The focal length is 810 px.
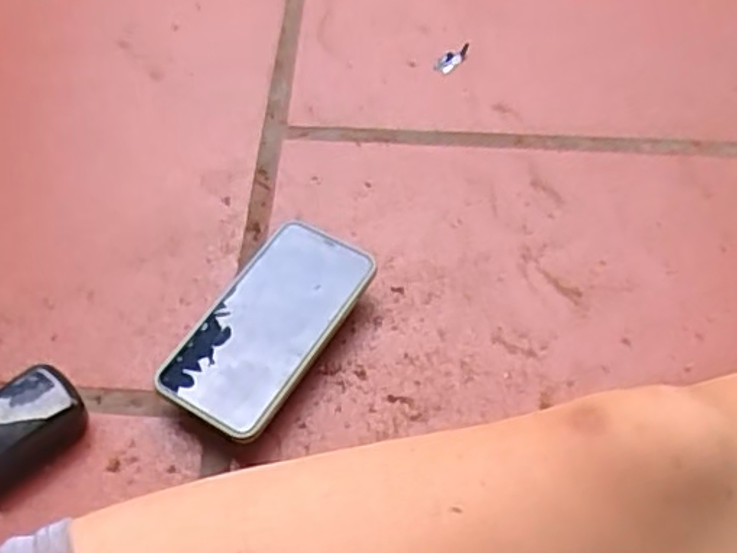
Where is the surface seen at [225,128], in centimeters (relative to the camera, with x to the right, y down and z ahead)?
(-12.0, -12.4, 67.2)

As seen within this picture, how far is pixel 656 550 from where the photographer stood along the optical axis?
0.307 metres

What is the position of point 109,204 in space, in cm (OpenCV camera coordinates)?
(-19.8, -5.5, 61.4)

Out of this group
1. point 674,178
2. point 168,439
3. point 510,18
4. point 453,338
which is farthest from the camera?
point 510,18

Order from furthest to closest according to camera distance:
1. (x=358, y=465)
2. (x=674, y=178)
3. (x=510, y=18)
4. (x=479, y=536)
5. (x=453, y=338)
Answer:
1. (x=510, y=18)
2. (x=674, y=178)
3. (x=453, y=338)
4. (x=358, y=465)
5. (x=479, y=536)

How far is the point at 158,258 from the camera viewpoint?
1.909 feet

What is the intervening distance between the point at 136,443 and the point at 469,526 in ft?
0.873

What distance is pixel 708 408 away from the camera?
339 millimetres

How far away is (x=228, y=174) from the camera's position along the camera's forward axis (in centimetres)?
63.6

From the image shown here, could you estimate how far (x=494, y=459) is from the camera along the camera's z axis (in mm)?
324

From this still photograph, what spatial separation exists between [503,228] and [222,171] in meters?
0.224

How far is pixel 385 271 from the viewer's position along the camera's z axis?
58.6 centimetres

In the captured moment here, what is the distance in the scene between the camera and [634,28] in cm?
78.6

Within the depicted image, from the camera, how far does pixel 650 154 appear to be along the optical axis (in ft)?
2.237

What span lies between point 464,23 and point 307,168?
0.226 meters

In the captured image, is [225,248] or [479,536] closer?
[479,536]

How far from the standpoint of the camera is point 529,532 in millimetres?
308

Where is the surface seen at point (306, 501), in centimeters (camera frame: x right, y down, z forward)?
(-2.6, 9.2, 33.1)

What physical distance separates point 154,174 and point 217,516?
0.368 m

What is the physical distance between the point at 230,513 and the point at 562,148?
1.509ft

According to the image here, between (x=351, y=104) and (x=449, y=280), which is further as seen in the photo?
(x=351, y=104)

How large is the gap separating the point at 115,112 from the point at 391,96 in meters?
0.237
